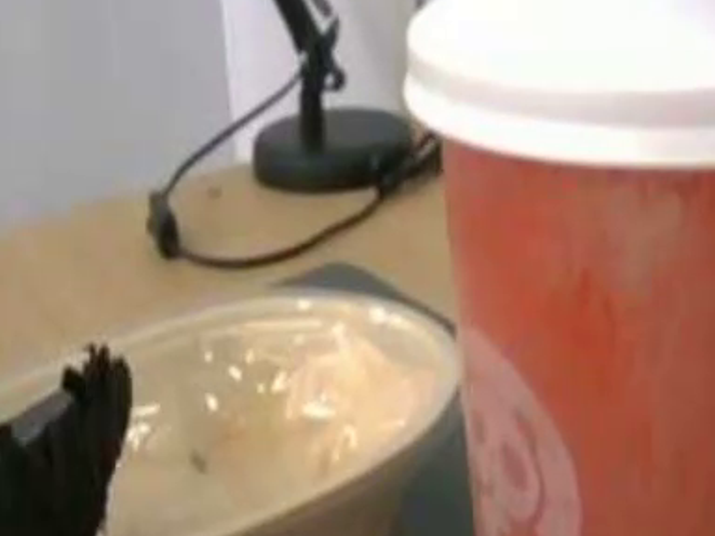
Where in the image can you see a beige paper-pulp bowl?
(185,507)

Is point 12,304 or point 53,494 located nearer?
point 53,494

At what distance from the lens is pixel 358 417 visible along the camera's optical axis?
1.142 ft

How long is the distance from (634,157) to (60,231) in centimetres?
66.8

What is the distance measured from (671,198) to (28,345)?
0.513 m

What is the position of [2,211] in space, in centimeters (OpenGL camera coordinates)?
(-44.3, 5.0, -118.3)

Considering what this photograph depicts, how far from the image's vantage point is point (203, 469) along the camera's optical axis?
361 mm

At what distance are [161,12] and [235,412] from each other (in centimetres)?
94.4

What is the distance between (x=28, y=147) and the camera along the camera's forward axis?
1.186 metres

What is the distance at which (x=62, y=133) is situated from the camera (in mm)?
1208

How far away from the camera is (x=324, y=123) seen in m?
0.831

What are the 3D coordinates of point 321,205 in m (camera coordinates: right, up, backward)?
(-0.028, 0.037, -0.757)

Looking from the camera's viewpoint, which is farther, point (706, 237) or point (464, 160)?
point (464, 160)

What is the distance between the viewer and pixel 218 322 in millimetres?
384

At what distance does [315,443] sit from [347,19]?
74.2 centimetres

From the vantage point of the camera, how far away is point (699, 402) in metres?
0.124

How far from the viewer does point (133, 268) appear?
0.663m

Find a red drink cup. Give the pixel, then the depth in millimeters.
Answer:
[671, 428], 127 millimeters

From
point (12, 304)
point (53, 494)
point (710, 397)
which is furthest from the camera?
point (12, 304)
